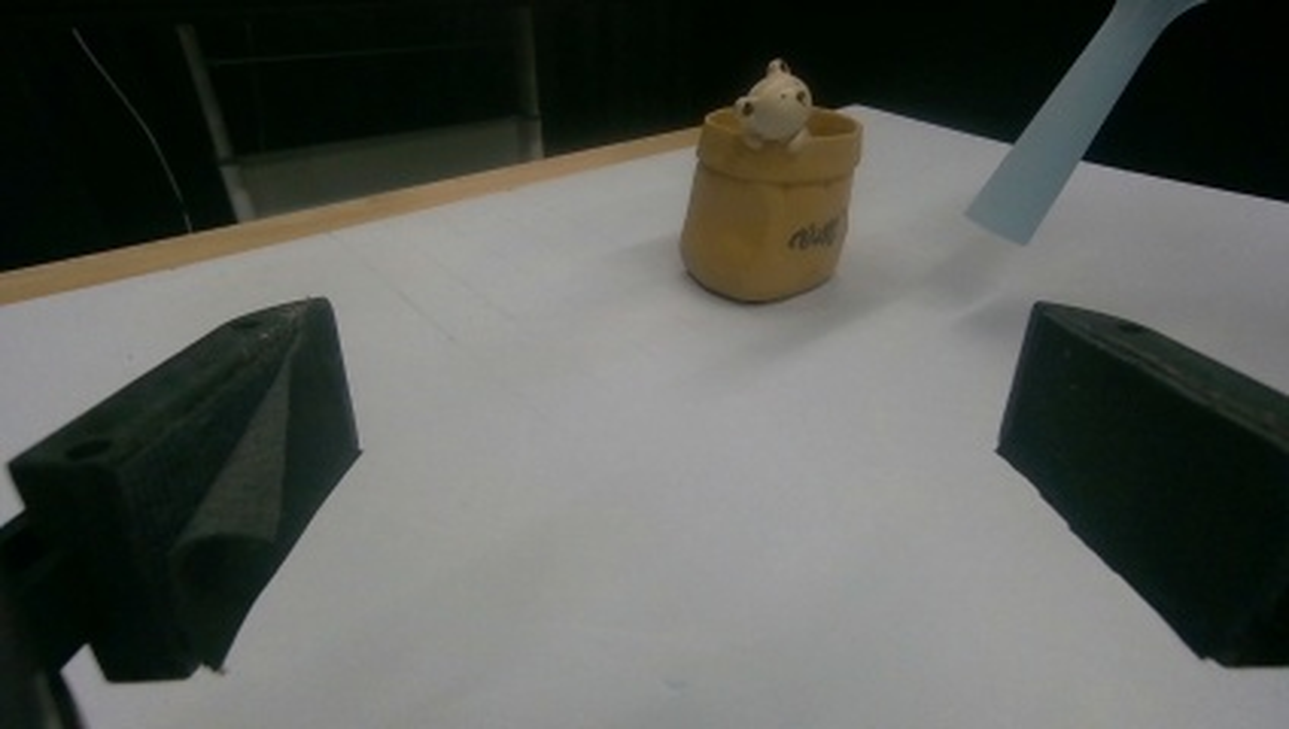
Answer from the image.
Relative to the hairbrush at pixel (x=1065, y=129), which way is the pouch at pixel (x=770, y=208) in the photo: right or left?
Left.

Assess: is the pouch at pixel (x=770, y=208) narrow enough for a finger spread of 3 cm? Yes or no?
No.

